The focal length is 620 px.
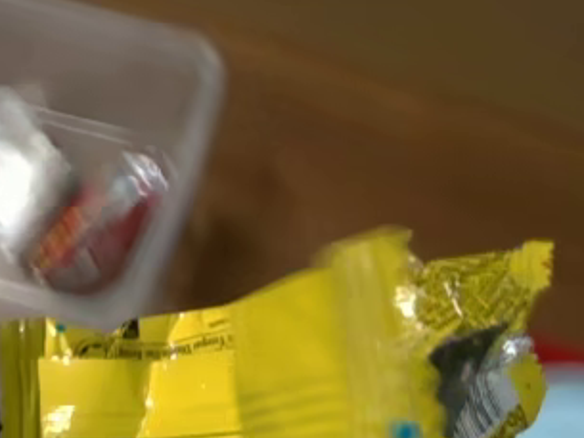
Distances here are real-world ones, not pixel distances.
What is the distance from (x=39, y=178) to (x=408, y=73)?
29.6 centimetres

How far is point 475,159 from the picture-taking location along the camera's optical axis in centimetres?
47.8

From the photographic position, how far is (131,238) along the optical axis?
15.03 inches

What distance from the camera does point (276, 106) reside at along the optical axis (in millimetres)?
482

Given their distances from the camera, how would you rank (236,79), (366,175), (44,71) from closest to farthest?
1. (44,71)
2. (366,175)
3. (236,79)

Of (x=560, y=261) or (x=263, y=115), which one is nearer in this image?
(x=560, y=261)

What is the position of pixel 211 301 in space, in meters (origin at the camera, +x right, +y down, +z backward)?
(-0.051, 0.052, -0.392)

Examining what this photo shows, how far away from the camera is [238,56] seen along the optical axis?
503 mm

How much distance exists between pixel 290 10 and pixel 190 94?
0.138m

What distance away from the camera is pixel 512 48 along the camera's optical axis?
46.4cm

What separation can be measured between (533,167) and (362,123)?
5.33 inches

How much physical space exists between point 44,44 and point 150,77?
0.231ft

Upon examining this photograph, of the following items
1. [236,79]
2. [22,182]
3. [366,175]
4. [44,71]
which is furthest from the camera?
[236,79]

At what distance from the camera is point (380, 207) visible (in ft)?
1.458

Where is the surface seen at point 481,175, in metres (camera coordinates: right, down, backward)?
(0.142, -0.033, -0.471)

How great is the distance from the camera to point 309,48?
51.5 centimetres

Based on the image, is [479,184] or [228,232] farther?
[479,184]

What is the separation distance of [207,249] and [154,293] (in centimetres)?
4.7

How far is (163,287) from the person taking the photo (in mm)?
392

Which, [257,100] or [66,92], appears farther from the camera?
[257,100]

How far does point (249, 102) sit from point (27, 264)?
204 millimetres

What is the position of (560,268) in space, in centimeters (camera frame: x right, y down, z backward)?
(18.8, 3.5, -43.7)

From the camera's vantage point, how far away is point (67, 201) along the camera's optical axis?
38.9 centimetres
